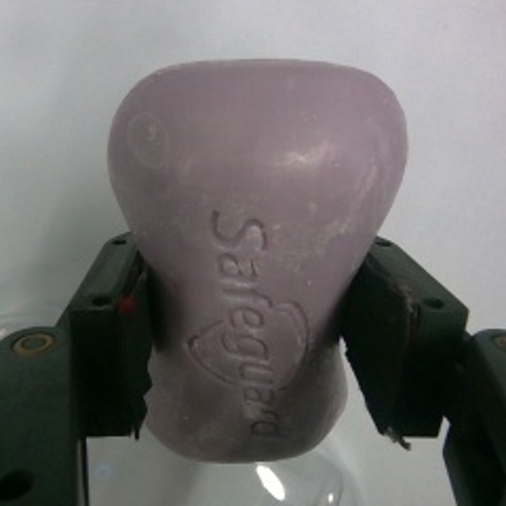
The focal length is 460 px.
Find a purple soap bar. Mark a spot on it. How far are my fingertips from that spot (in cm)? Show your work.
Where the fingertips would meet: at (243, 283), depth ≈ 11.4 cm
Purple soap bar: at (258, 144), depth ≈ 7.3 cm
Forward = object depth - fingertip depth = 7.3 - 11.4 = -4.1 cm
Right of the fingertips ≈ -0.1 cm
Down from the fingertips ≈ -2.5 cm
Distance = sqrt(forward^2 + right^2 + down^2) = sqrt((-4.1)^2 + (-0.1)^2 + (-2.5)^2) = 4.8 cm
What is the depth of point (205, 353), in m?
0.088
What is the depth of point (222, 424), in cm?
9.3
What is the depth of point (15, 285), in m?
0.153
